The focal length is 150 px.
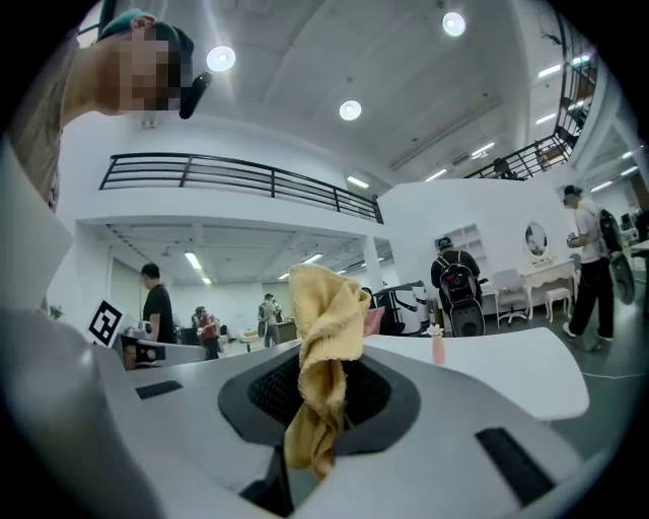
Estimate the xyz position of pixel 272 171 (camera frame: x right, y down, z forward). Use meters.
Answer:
(-1.001, -1.748, 2.596)

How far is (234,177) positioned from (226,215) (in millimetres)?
824

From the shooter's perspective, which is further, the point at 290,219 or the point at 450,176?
the point at 450,176

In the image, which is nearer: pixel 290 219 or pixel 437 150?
pixel 290 219

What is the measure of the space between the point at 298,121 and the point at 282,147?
0.883 meters

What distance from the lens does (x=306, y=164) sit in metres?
3.414

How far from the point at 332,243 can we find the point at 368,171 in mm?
2863

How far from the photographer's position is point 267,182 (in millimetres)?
2469

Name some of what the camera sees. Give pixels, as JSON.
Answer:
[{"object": "cloth", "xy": [325, 340]}]

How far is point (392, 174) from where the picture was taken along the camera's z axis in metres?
5.777

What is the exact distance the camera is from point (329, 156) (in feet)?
12.587

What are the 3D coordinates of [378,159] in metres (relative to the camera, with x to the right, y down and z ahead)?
(2.134, -4.101, 5.215)

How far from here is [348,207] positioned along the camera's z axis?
377.8 cm

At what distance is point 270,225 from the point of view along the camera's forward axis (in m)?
2.369

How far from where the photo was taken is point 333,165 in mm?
4030

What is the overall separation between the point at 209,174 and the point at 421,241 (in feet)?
14.263

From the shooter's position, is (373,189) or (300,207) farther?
(373,189)

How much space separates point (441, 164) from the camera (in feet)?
17.397
